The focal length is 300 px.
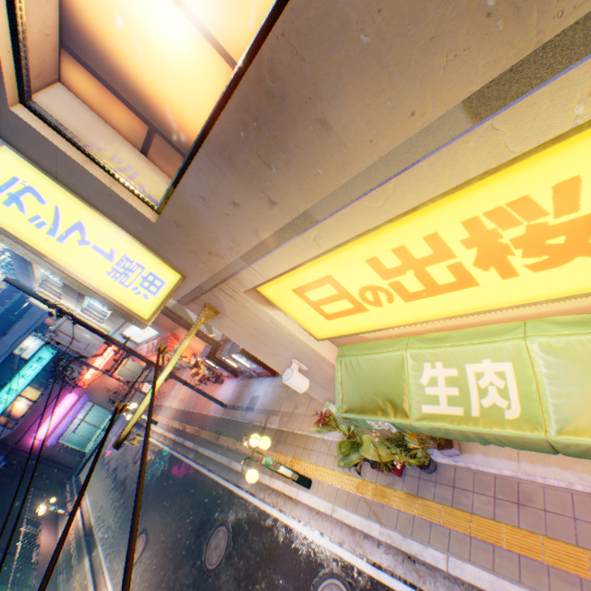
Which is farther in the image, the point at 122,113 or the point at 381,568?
the point at 381,568

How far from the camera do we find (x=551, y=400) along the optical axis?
2.56m

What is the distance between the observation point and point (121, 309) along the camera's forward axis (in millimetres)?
3773

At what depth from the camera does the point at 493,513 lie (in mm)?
4938

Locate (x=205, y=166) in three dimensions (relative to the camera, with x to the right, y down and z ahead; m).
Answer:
(-0.78, -1.12, 2.56)

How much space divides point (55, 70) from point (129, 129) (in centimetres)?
80

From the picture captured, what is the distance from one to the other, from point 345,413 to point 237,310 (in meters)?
2.22

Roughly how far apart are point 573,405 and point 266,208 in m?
3.12

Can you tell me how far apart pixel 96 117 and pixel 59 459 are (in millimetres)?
37443

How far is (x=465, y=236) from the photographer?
228 cm

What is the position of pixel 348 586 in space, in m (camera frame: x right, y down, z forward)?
(1.08, 5.92, 6.00)

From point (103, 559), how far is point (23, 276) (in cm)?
1754

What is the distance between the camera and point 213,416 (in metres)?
14.7

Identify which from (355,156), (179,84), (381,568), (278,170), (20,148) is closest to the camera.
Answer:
(355,156)

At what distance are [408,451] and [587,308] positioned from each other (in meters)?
4.42

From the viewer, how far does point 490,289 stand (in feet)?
8.47

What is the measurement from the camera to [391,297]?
3.17 metres

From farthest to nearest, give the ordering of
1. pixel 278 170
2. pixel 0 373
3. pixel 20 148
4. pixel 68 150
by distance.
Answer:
pixel 0 373 > pixel 20 148 > pixel 68 150 > pixel 278 170

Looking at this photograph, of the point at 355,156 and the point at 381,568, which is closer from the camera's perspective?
the point at 355,156

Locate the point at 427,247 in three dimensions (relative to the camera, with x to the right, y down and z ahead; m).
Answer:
(1.11, -0.40, 2.49)

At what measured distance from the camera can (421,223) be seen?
233 centimetres

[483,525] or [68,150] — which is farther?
[483,525]

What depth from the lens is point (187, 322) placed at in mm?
13578
